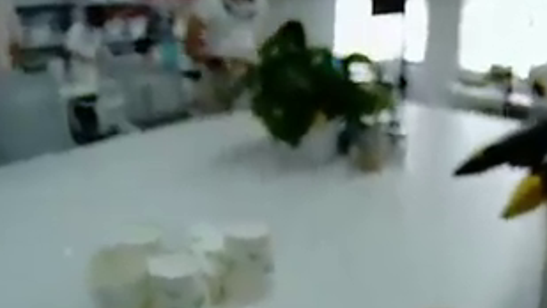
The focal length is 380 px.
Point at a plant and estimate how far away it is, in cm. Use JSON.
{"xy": [300, 84], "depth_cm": 77.9}
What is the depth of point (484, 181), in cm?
83.2
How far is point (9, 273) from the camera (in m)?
0.416
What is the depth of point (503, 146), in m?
0.379
